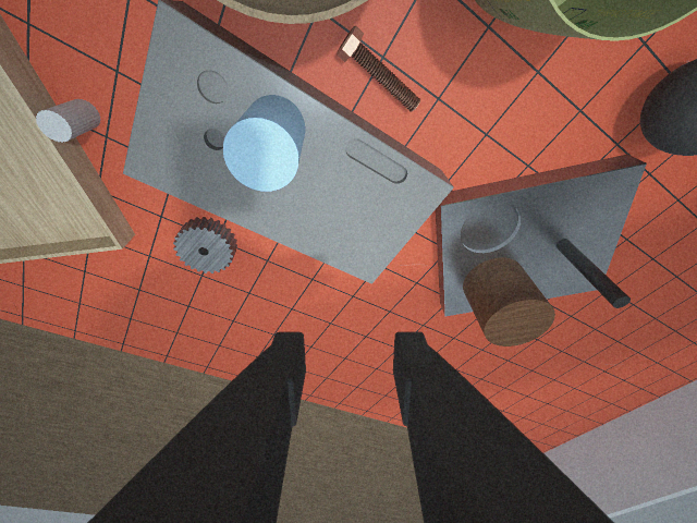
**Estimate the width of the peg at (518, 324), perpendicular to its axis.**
54mm.

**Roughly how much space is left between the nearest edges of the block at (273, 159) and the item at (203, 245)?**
25mm.

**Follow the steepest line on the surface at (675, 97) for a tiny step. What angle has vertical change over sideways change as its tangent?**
78°.

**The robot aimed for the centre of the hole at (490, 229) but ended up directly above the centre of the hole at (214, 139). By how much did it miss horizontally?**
208mm.

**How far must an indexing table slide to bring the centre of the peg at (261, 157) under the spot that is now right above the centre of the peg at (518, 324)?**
222mm.

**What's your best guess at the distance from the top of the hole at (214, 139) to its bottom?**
6mm.

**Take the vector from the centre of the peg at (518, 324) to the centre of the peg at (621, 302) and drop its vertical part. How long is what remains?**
62mm.

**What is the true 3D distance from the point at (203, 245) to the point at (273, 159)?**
139mm.

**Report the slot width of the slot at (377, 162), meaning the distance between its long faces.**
13mm.

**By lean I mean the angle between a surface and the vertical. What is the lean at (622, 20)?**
1°.

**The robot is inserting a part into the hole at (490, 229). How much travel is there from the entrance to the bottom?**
4mm.

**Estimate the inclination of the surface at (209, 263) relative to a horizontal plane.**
0°.

